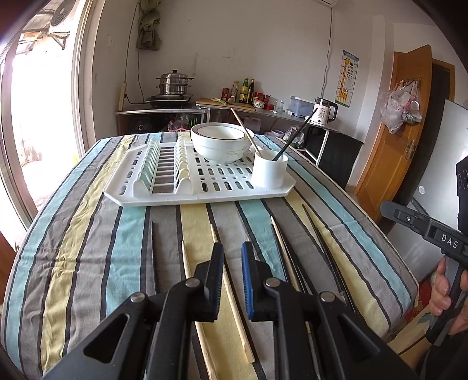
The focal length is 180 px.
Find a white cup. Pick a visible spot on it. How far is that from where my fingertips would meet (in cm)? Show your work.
Where the fingertips would meet: at (230, 247), depth ≈ 13.1 cm
White cup: at (269, 172), depth ≈ 33.1 cm
Ahead = object depth - fingertip depth = 33.1 - 13.1 = 20.0 cm
Right of the fingertips ≈ 7.2 cm
Down from the fingertips ≈ -8.8 cm
Distance = sqrt(ahead^2 + right^2 + down^2) = sqrt(20.0^2 + 7.2^2 + (-8.8)^2) = 23.0 cm
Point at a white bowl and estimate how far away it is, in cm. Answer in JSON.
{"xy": [219, 146], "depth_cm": 36.3}
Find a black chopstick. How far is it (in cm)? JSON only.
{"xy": [154, 254], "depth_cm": 20.8}
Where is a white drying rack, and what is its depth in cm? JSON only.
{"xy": [205, 199], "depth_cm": 29.0}
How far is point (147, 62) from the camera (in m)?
1.162
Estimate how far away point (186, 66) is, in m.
1.272
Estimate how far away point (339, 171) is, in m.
1.786
